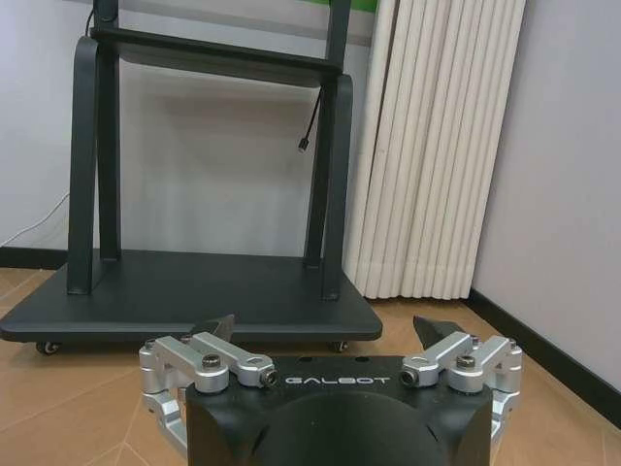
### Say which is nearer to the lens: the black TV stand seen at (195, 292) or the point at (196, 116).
The black TV stand seen at (195, 292).

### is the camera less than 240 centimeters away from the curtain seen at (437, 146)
Yes.

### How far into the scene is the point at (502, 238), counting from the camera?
102.6 centimeters.

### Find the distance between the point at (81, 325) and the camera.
65.3 centimeters.

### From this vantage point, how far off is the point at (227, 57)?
73.6 centimeters.

